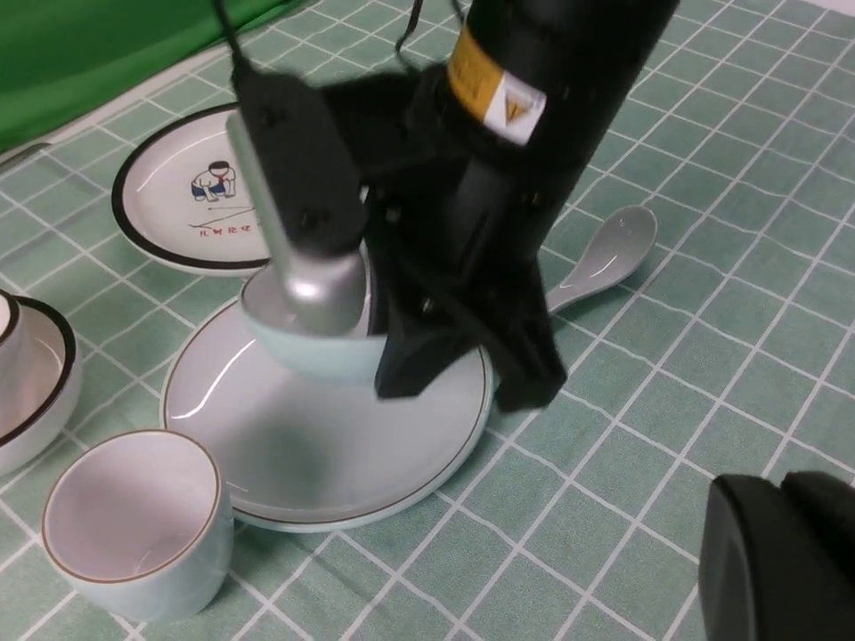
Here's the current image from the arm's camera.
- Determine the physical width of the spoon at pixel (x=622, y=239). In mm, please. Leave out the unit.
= 33
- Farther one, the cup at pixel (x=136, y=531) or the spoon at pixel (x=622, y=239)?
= spoon
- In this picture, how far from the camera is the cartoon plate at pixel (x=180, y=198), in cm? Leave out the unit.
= 57.2
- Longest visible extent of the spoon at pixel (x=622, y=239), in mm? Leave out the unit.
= 78
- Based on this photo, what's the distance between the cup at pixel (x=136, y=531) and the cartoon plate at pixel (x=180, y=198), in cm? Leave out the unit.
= 27.1
